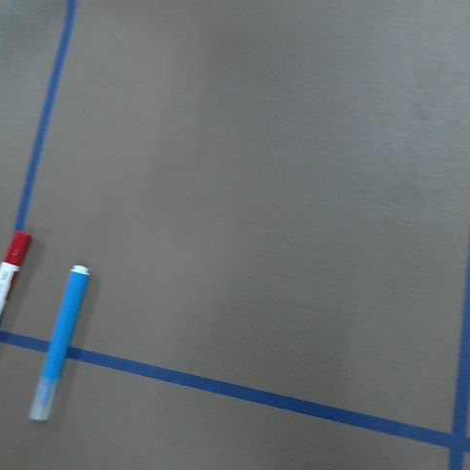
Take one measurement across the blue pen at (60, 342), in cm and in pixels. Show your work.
Physical span ≈ 13.5 cm
Edge pixels: (38, 420), (82, 266)
Apparent span = √((82 - 38)² + (420 - 266)²) = 160 px
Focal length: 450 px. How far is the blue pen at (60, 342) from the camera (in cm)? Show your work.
Depth = focal length · physical span / apparent span = 450 · 13.5 / 160 = 38.0 cm
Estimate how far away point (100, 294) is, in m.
0.403
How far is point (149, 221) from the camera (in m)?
0.408
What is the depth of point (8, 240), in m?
0.432
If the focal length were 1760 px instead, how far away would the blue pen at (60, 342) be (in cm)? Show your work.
Depth = focal length · physical span / apparent span = 1760 · 13.5 / 160 = 148.5 cm
